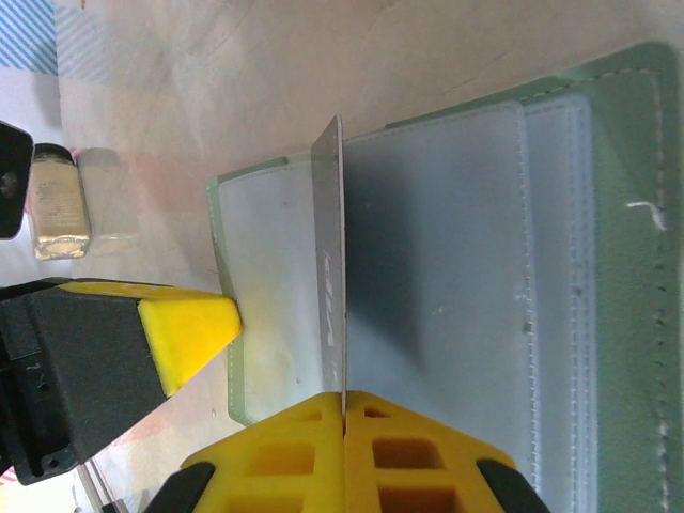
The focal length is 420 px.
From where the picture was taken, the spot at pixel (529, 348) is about 8 cm away.
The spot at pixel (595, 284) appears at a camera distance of 7 cm.
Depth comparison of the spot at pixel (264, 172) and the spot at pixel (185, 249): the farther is the spot at pixel (185, 249).
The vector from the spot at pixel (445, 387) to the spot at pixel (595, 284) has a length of 4 cm.
